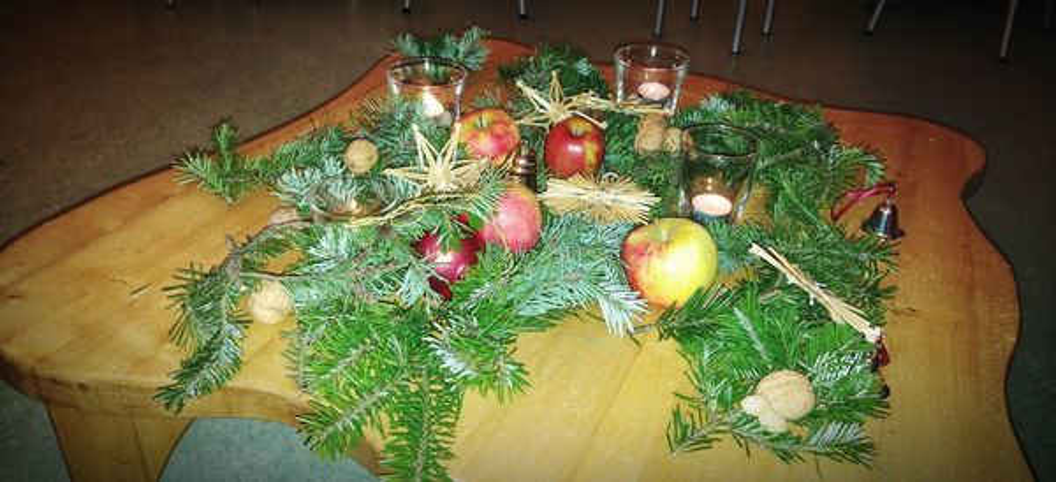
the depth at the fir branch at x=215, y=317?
That's 714 mm.
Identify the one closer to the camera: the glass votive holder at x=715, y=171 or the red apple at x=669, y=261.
I'd say the red apple.
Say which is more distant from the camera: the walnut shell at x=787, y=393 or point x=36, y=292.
Point x=36, y=292, I'd say.
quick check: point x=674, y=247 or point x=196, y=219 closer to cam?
Point x=674, y=247 is the nearer one.
